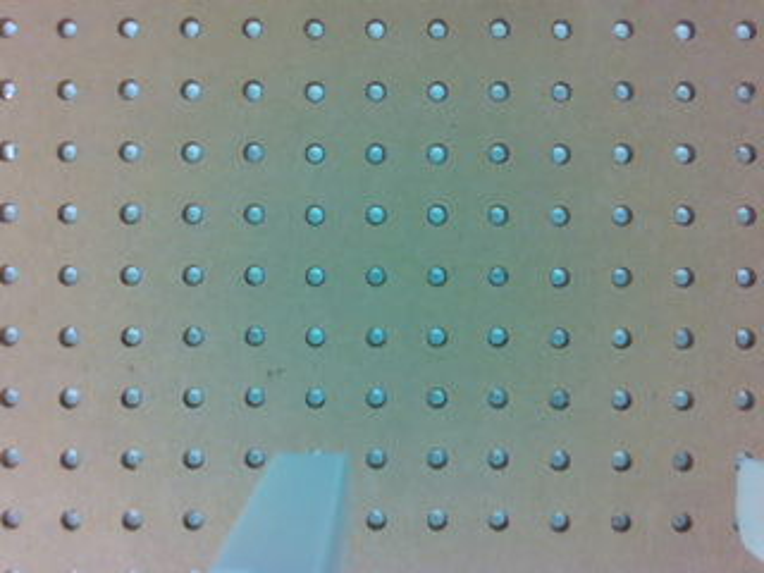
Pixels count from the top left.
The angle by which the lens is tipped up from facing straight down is 2°.
